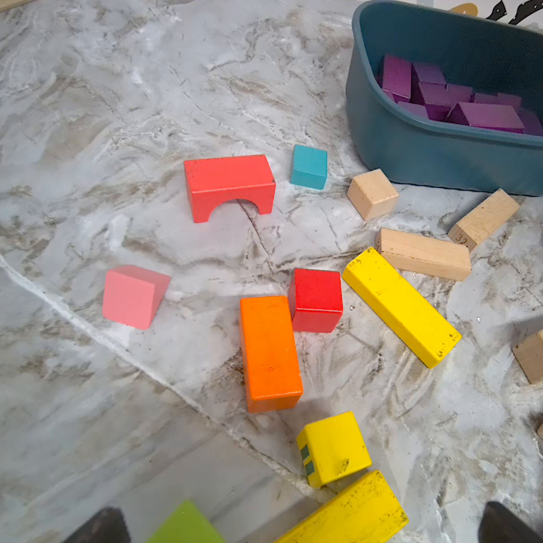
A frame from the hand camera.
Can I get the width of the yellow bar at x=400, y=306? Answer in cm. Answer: Close to 3.1 centimetres.
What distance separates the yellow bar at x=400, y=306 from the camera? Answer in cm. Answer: 23.9 centimetres or so.
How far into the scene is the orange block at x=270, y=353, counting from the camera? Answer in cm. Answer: About 19.1 centimetres.
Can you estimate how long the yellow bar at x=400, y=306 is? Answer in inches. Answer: Somewhere around 3.4 inches.
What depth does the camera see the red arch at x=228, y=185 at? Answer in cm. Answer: That's 23.3 centimetres.
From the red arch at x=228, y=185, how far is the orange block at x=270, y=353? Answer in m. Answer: I get 0.113 metres.
